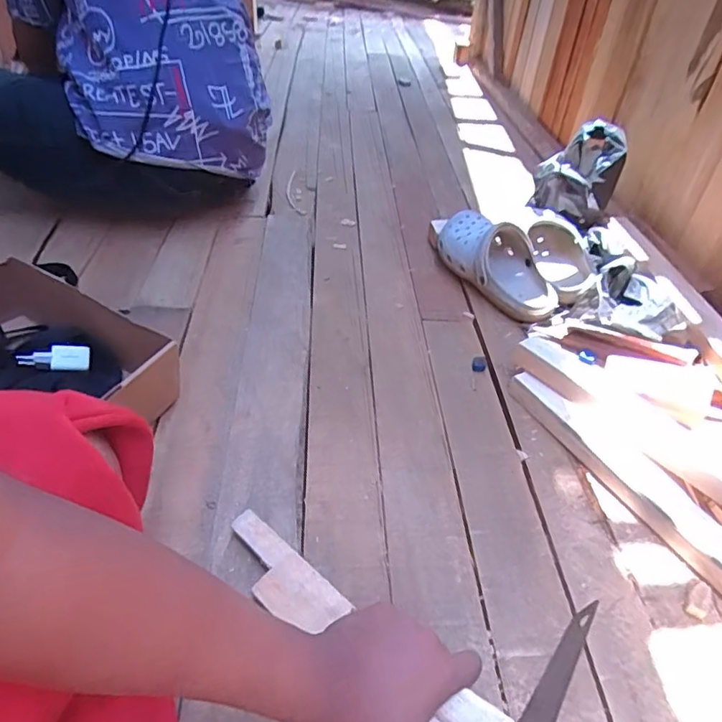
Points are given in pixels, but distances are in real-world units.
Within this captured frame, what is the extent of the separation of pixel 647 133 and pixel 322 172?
0.699 metres

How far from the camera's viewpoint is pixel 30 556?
0.246 m

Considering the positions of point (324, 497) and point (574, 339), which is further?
point (574, 339)

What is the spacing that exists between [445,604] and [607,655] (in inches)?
5.85

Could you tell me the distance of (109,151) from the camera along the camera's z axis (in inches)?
34.11

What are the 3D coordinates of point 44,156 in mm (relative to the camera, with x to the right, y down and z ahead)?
(-542, -349, 906)

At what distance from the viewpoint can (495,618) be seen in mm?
504

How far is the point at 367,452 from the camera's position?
0.640 meters

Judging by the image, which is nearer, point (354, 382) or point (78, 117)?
point (354, 382)

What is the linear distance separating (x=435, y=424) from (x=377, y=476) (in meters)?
0.109

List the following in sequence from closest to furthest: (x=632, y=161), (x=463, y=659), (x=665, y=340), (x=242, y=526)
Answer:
1. (x=463, y=659)
2. (x=242, y=526)
3. (x=665, y=340)
4. (x=632, y=161)

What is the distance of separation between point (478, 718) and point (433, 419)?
34.9cm

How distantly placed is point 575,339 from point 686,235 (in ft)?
1.093

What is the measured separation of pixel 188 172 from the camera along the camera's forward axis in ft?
3.077

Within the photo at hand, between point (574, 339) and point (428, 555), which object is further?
point (574, 339)

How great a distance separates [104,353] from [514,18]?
5.777 feet

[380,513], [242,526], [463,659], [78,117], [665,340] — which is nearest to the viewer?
[463,659]

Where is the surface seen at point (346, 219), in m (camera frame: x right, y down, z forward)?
(-0.030, -0.294, 1.096)

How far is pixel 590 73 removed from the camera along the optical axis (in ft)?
4.243

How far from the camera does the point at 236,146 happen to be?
0.977m

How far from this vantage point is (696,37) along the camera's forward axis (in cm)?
92.3

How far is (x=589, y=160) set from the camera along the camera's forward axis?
1010 millimetres

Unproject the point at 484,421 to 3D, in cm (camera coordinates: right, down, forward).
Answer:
(16.2, 7.9, 69.1)
